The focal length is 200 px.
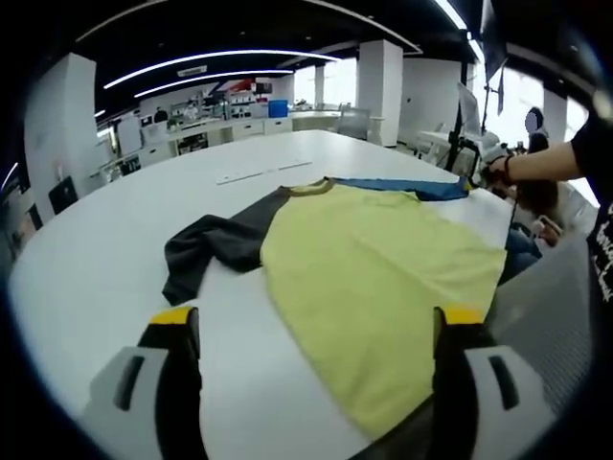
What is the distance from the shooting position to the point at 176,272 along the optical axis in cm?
21.1

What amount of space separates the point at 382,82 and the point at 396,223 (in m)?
4.321

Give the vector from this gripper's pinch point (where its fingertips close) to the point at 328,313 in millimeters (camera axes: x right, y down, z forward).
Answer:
(17, 40, 73)

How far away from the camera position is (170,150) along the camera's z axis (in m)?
1.709

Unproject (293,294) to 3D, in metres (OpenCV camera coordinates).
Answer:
(-0.024, 0.076, 0.217)

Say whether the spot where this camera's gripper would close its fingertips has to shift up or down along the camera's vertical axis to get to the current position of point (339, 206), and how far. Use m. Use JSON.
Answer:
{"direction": "up", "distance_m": 0.088}

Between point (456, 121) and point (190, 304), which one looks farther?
point (456, 121)

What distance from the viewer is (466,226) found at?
0.335 meters

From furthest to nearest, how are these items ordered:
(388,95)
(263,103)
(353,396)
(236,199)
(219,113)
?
1. (219,113)
2. (388,95)
3. (263,103)
4. (236,199)
5. (353,396)

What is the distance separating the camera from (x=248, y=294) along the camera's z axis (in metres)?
0.217

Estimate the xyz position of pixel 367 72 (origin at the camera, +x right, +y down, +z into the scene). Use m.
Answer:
(1.151, -3.367, 3.368)

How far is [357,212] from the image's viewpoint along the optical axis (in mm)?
366

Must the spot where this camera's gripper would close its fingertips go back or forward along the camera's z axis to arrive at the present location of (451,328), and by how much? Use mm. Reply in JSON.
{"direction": "back", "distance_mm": 57}

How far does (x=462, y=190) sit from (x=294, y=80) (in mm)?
7023

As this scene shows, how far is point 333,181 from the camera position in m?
0.478

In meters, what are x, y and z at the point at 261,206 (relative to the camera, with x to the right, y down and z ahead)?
(-0.102, -0.039, 0.381)

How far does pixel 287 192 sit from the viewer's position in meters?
0.422

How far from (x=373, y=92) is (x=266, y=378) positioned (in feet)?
15.459

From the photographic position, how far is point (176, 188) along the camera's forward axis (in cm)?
48.8

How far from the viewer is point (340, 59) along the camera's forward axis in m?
4.122

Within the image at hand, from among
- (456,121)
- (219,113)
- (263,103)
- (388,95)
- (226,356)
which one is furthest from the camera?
(219,113)

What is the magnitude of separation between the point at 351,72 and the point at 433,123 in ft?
8.045

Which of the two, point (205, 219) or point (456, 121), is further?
point (456, 121)

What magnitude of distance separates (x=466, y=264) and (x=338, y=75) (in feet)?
19.670

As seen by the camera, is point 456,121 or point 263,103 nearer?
point 456,121

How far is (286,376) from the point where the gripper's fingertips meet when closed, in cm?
8.6

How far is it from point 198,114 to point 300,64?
142.83 inches
